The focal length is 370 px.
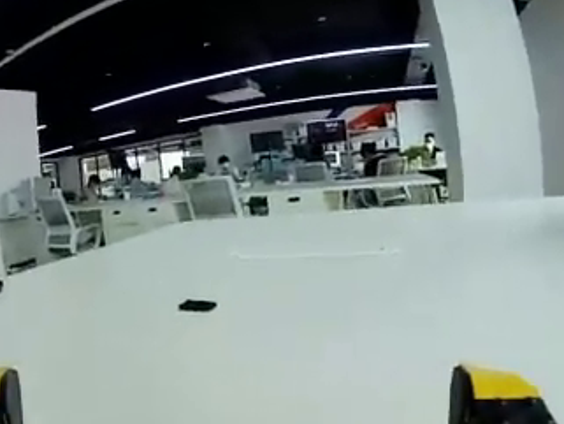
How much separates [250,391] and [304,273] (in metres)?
0.301

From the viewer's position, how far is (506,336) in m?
0.263

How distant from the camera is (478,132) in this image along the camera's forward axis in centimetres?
257.1

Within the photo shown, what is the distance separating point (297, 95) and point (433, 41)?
2.384m

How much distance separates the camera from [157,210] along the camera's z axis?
9.892 feet

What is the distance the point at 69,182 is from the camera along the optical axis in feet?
16.392

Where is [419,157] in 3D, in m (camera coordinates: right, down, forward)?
(1.911, -0.747, 4.871)

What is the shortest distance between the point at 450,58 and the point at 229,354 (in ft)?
9.570

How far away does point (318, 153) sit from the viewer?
483.5 cm

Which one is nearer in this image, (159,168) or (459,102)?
(459,102)

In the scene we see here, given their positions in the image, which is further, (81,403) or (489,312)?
(489,312)

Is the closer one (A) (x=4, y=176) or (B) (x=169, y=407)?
(B) (x=169, y=407)

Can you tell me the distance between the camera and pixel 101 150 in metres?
4.895

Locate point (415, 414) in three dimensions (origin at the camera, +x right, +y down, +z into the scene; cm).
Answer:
(8.5, 12.2, 19.3)

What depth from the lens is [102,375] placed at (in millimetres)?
260

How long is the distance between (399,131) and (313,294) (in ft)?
16.052

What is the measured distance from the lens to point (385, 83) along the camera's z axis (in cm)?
482.4

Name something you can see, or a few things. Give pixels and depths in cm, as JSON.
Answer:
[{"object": "table", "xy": [380, 356], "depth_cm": 27.4}]
